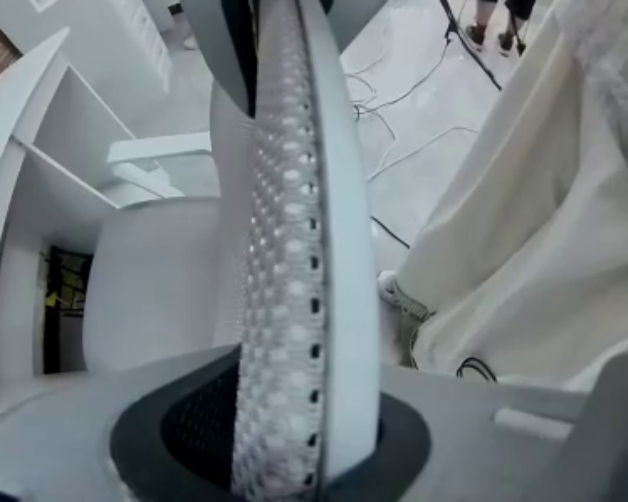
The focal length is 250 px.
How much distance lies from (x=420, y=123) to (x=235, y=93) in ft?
3.99

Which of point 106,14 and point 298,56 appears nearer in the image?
point 298,56

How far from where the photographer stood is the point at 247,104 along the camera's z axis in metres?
0.12

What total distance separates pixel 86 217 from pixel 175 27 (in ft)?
6.14

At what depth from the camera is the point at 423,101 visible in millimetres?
1118

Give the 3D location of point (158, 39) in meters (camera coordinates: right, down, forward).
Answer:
(-0.891, -1.276, 1.025)

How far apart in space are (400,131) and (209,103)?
97.3 centimetres

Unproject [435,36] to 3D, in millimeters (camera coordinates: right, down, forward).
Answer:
(871, -1352, 1288)

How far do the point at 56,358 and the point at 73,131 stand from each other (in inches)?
37.32

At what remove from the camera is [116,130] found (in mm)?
640

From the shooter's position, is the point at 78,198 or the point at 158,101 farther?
the point at 158,101

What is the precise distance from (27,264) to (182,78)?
1315 mm

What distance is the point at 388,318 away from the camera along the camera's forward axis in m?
0.86

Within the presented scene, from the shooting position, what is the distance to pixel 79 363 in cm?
74.9

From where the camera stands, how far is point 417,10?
54.23 inches

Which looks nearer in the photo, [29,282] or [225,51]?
[225,51]

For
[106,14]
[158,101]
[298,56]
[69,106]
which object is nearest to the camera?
[298,56]

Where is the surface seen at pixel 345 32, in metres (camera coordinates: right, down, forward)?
(0.020, -0.105, 0.099)

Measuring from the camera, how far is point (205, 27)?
0.271 ft

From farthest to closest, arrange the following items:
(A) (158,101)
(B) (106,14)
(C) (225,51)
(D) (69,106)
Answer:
(A) (158,101), (B) (106,14), (D) (69,106), (C) (225,51)

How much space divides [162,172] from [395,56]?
1416mm

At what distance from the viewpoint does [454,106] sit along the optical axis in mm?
1115

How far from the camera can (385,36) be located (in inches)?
49.89
